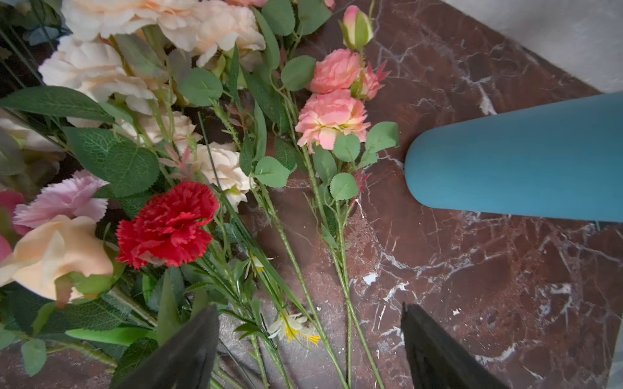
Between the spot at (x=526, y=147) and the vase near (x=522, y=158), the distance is 0.8 cm.
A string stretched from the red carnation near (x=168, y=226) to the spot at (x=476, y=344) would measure 45.7 cm.
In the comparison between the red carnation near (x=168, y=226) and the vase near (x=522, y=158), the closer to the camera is the red carnation.
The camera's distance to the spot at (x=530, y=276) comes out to 36.4 cm.
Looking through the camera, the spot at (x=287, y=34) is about 21.9 cm away.
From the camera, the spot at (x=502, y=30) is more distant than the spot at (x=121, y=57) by 17.6 cm.
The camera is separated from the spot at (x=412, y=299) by 31.1 cm.
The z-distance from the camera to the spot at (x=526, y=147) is 16.5 cm.
